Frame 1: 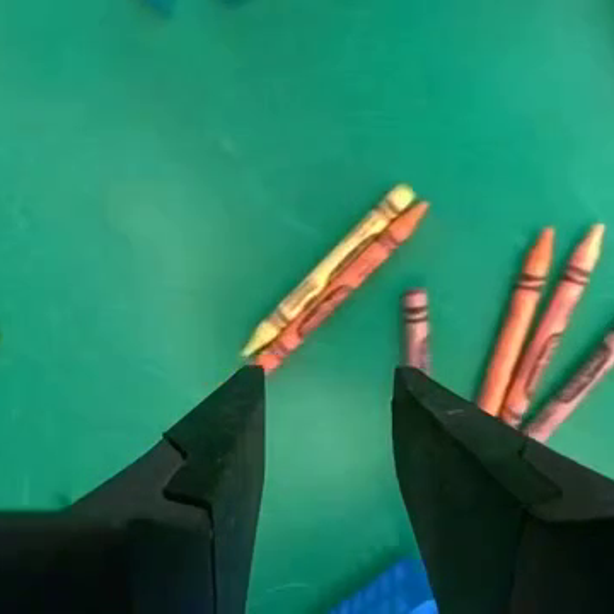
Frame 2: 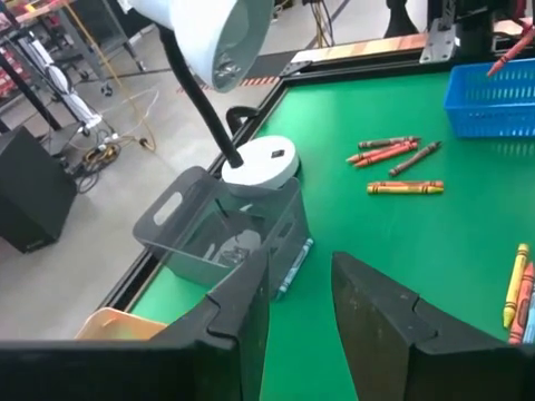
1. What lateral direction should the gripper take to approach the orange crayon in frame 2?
right
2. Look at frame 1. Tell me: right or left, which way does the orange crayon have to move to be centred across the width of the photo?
left
